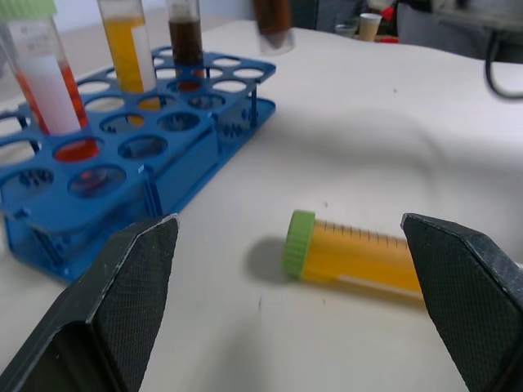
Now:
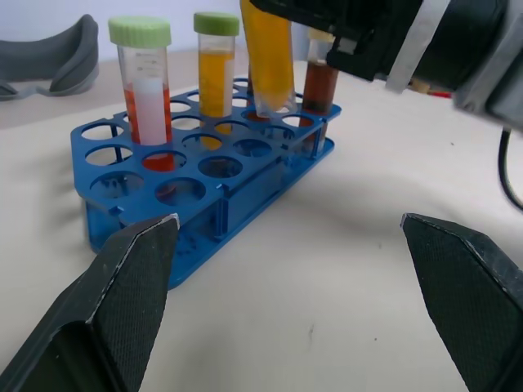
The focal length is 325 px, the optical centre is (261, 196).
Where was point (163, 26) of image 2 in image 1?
out of view
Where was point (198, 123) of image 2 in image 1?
[123, 102]
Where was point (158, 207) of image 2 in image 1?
[73, 202]
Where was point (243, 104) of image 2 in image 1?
[172, 75]
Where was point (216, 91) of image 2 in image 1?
[130, 65]
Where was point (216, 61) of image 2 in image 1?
[124, 30]
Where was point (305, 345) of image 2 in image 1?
[253, 320]
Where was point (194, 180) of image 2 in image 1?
[113, 166]
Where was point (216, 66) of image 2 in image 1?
[126, 35]
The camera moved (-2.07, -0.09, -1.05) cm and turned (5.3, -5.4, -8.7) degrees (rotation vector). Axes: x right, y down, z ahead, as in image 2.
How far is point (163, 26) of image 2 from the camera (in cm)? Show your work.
In image 1: out of view, so can't triangulate
Depth by eye ≈ 18.5 cm
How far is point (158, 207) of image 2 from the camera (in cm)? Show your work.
In image 1: (73, 202)
Lens distortion: small
Corrected for the turn = (73, 202) rotated by (-5.3, 5.4, 8.7) degrees = (110, 206)
Shift in x = 110 - 158 = -48 px
Pixels from centre = 110 - 261 = -151 px
Depth = (focal length * move right - pixels from centre * move ahead) / shift = (325 * (-2.07) - (-151) * (-1.05)) / (-48) = (-672.75 - 158.55) / (-48) = -831.3 / (-48) = 17.3 cm
